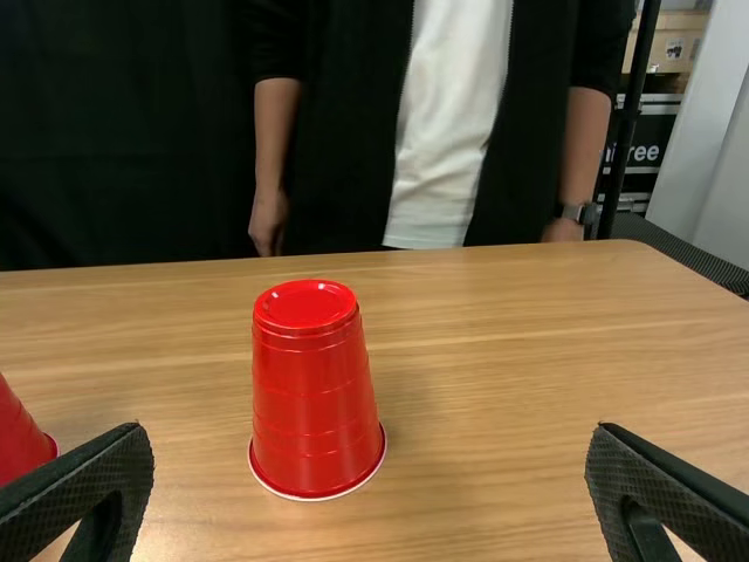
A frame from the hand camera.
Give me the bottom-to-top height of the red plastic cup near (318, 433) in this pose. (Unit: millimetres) 114mm
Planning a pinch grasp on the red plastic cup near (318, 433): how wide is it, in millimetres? 72mm
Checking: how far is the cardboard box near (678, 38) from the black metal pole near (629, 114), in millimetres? 1396mm
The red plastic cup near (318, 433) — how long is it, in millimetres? 135mm
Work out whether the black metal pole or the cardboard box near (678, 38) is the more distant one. the cardboard box
